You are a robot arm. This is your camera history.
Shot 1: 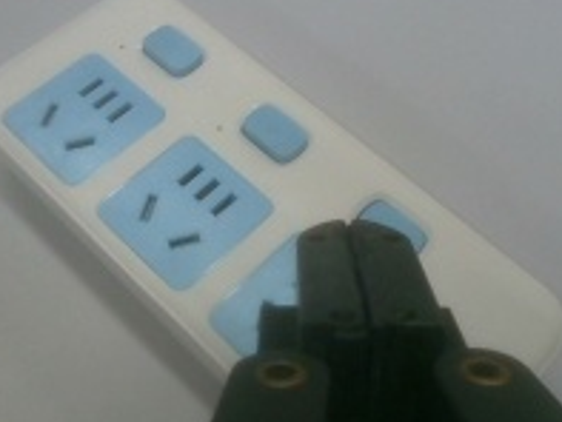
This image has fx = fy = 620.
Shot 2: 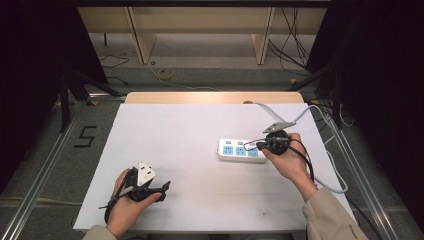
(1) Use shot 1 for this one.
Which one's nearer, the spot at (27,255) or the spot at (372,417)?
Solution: The spot at (372,417)
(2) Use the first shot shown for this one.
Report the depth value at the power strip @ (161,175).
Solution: 0.166 metres
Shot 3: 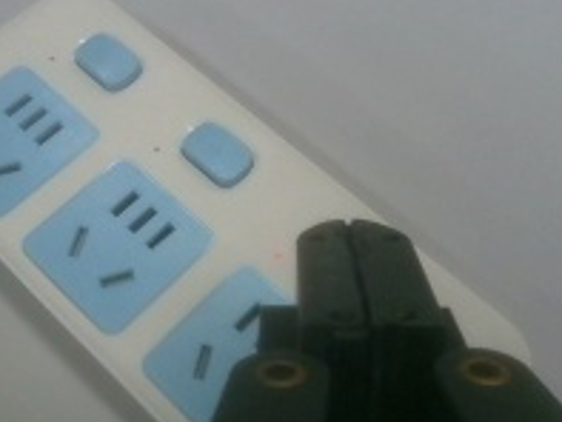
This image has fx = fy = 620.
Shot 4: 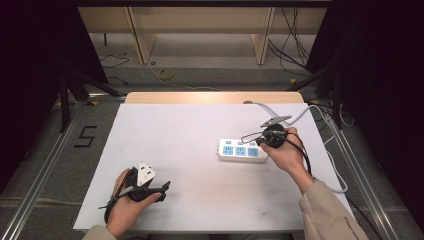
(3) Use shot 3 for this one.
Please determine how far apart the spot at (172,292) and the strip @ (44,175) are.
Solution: 0.046 metres
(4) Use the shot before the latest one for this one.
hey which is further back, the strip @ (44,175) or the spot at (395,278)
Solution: The strip @ (44,175)
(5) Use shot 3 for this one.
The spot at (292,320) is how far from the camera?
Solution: 0.090 metres
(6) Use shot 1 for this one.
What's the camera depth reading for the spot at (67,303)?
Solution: 0.180 metres
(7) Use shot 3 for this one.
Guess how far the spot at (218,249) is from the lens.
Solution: 0.148 metres
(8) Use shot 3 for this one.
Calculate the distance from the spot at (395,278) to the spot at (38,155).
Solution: 0.105 metres
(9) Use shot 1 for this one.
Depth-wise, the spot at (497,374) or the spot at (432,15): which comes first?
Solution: The spot at (497,374)
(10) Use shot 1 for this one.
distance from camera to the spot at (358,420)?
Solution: 0.081 metres
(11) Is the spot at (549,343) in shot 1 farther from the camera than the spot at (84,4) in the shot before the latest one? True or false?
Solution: False
